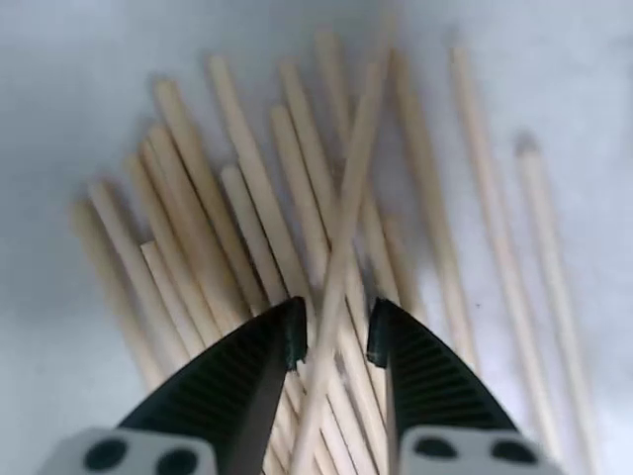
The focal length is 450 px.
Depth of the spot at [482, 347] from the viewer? 15.2cm.
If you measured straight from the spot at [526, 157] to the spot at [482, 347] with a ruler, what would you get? 6.4cm.
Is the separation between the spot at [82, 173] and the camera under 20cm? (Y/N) Y.
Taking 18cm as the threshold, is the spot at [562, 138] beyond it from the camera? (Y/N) N.
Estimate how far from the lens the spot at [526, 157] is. 13.3cm.
